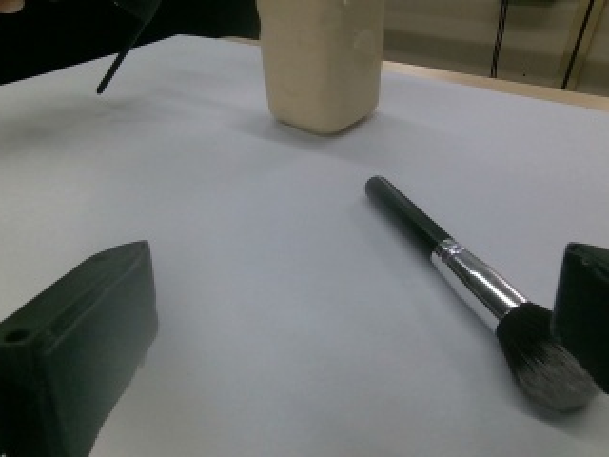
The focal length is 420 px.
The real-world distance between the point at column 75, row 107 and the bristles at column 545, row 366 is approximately 47.2 cm.
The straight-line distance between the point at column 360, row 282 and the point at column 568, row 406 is 10.1 cm.
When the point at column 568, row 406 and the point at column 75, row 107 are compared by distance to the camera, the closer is the point at column 568, row 406.
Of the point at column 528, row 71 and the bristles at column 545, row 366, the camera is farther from the point at column 528, row 71.
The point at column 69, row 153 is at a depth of 35.2 cm.
